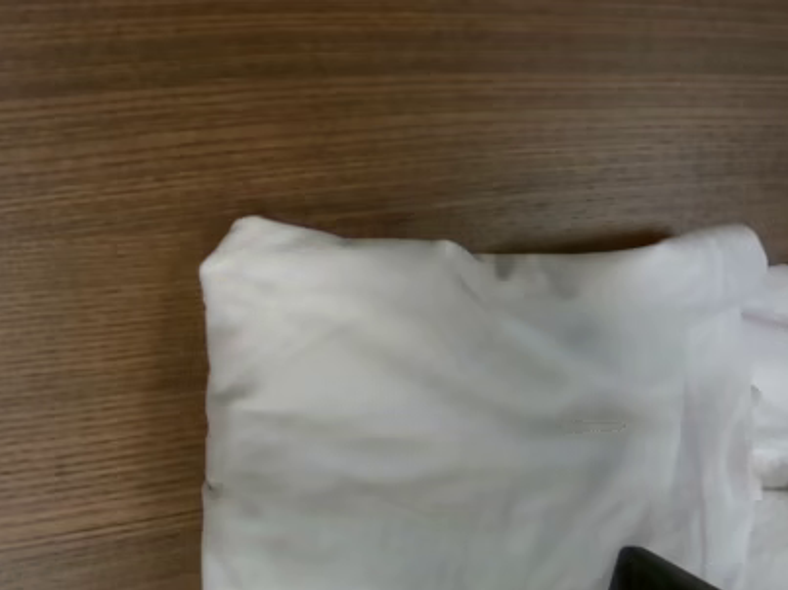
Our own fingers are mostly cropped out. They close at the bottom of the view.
The off-center distance of the white fabric located at (481, 407) from the gripper centerline is 6 centimeters right.
Only counting the approach direction, the white fabric located at (481, 407) is forward of the fingertip plane by 13 centimeters.
